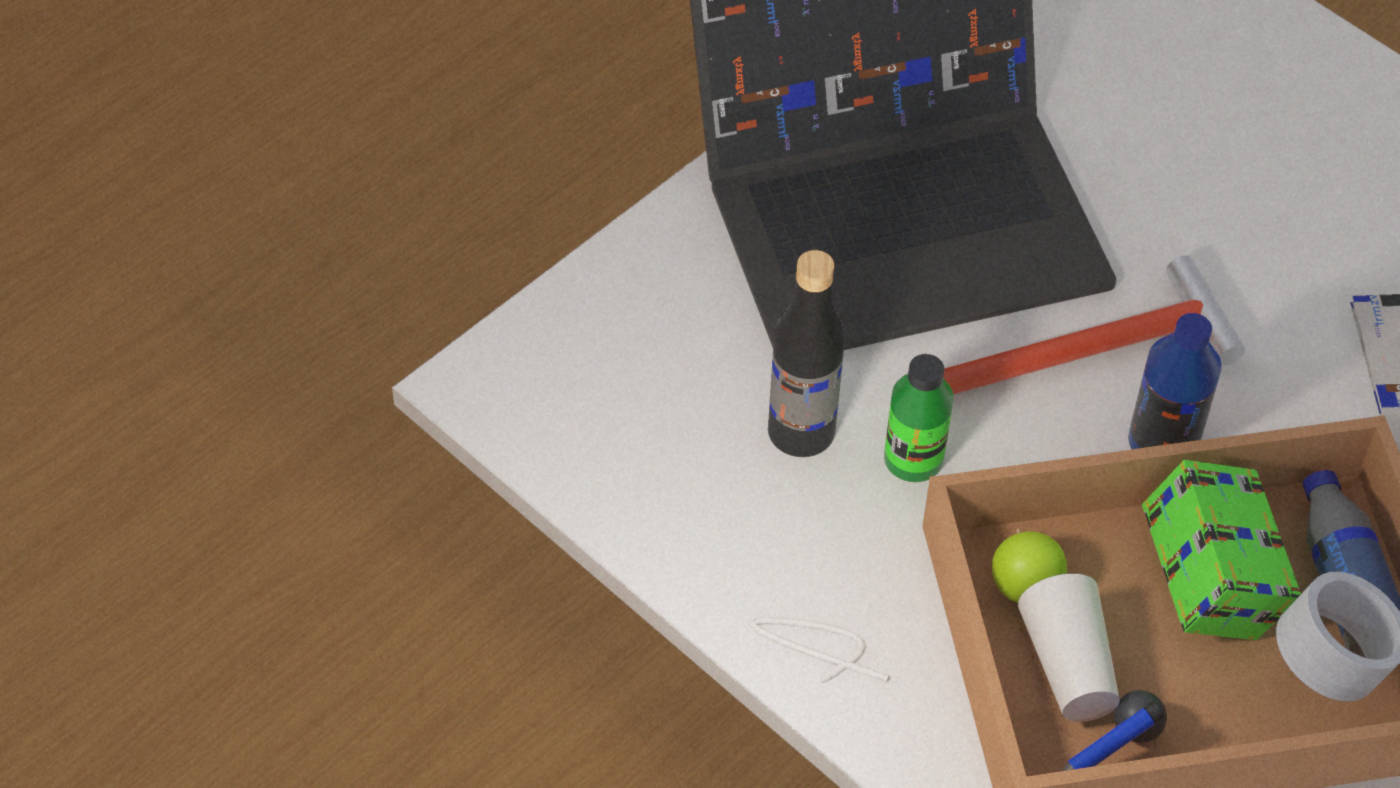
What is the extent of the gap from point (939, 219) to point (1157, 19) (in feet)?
1.183

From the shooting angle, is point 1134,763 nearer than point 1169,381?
Yes

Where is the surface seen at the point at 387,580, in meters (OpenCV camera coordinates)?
(-0.363, 0.216, 3.149)

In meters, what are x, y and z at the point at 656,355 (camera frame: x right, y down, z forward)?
(-0.039, -0.035, 2.443)

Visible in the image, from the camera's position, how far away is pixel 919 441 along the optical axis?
231.7 centimetres

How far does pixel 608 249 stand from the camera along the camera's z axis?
2515 millimetres

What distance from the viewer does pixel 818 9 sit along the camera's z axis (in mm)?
2499

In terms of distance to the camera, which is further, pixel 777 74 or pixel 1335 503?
pixel 777 74

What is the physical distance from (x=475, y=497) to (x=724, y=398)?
863mm

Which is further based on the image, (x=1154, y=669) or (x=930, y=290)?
(x=930, y=290)

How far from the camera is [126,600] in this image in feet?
10.257

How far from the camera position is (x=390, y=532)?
318.9 centimetres

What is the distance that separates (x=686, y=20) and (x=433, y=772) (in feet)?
3.896

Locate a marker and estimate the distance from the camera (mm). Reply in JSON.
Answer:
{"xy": [1117, 738], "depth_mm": 2166}

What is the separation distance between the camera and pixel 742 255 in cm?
249.9

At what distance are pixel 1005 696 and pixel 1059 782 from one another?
14.1cm

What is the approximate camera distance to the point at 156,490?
3.218m

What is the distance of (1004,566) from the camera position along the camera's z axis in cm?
225.5
